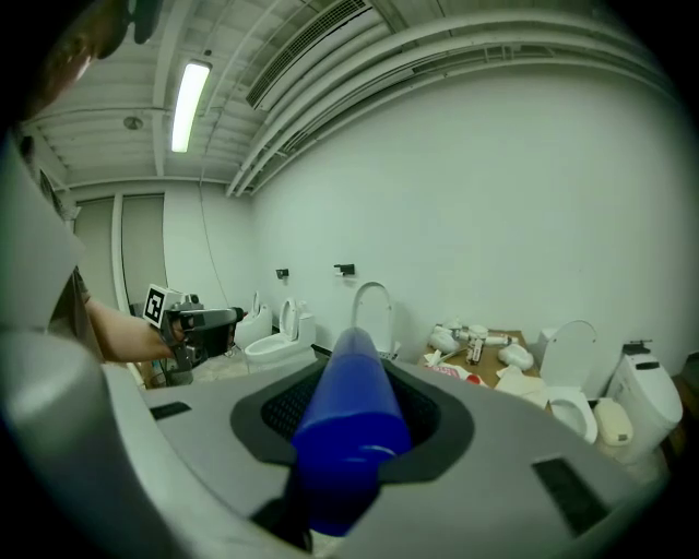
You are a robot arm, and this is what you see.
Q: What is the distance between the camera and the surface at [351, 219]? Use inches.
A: Approximately 55.0 inches.
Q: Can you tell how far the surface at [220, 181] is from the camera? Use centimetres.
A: Approximately 192.5 centimetres.
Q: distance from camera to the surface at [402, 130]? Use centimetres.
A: Approximately 98.4 centimetres.
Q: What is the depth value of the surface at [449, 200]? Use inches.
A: Approximately 36.2 inches.
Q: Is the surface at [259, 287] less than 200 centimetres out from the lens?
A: No.
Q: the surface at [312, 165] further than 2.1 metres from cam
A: No.
